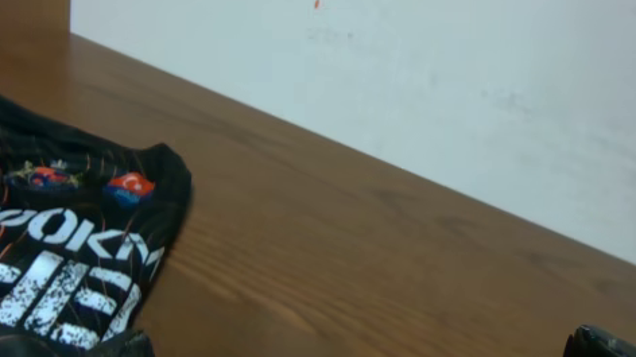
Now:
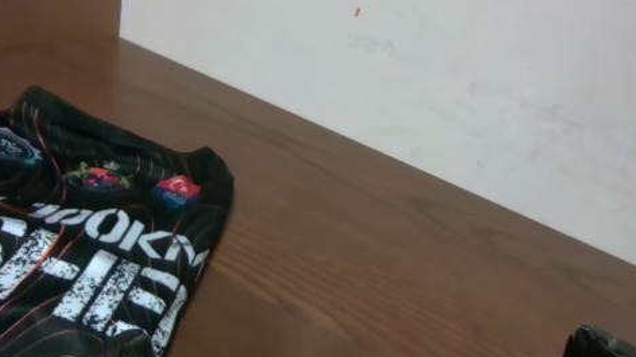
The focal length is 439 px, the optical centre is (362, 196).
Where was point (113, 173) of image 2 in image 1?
[61, 172]
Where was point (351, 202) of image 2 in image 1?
[314, 196]
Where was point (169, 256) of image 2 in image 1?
[120, 255]
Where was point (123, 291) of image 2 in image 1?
[69, 293]
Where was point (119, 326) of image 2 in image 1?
[65, 329]
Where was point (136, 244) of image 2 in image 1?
[85, 244]
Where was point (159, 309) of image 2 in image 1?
[110, 309]
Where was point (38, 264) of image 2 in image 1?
out of view
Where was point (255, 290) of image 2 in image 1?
[214, 287]
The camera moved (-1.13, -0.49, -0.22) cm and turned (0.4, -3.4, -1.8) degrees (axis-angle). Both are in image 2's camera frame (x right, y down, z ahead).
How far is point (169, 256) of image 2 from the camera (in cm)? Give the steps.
In image 1: (120, 255)
Lens distortion: small
With the camera's turn undone = (120, 255) rotated by (-0.4, 3.4, 1.8) degrees = (151, 249)
Parallax in x = 151 − 169 = -18 px
Pixels from centre = 151 − 362 = -211 px
Depth = (focal length × move right − pixels from centre × move ahead) / parallax = (439 × (-1.13) − (-211) × (-0.22)) / (-18) = (-496.07 − 46.42) / (-18) = -542.49 / (-18) = 30.1 cm
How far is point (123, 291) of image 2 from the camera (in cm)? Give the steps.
In image 1: (69, 293)
Lens distortion: small
With the camera's turn undone = (69, 293) rotated by (-0.4, 3.4, 1.8) degrees = (102, 284)
Parallax in x = 102 − 123 = -21 px
Pixels from centre = 102 − 362 = -260 px
Depth = (focal length × move right − pixels from centre × move ahead) / parallax = (439 × (-1.13) − (-260) × (-0.22)) / (-21) = (-496.07 − 57.2) / (-21) = -553.27 / (-21) = 26.3 cm
